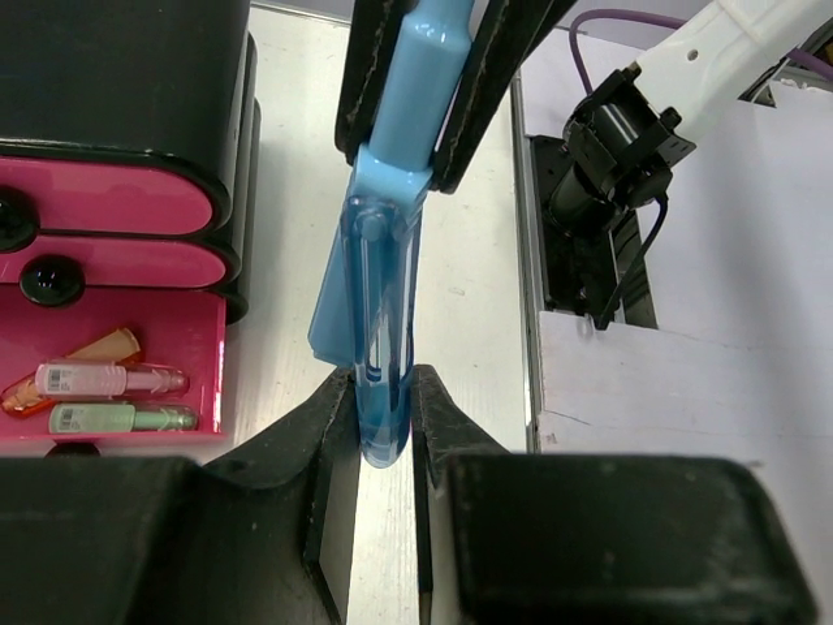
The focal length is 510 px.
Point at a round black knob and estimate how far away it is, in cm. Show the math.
Location: (50, 279)
Opposite edges: (52, 255), (52, 306)
Apparent span = 306 - 255 = 51 px
Physical span ≈ 2.7 cm
Depth = focal length · physical span / apparent span = 510 · 2.7 / 51 = 27.0 cm
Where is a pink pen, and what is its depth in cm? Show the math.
Location: (61, 378)
Opposite edges: (111, 363), (111, 397)
Apparent span = 397 - 363 = 34 px
Physical span ≈ 2.1 cm
Depth = focal length · physical span / apparent span = 510 · 2.1 / 34 = 31.5 cm
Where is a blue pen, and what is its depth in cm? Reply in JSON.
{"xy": [362, 319], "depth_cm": 9.7}
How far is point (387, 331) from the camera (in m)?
0.10
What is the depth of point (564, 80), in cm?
58.8
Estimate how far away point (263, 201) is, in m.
0.44
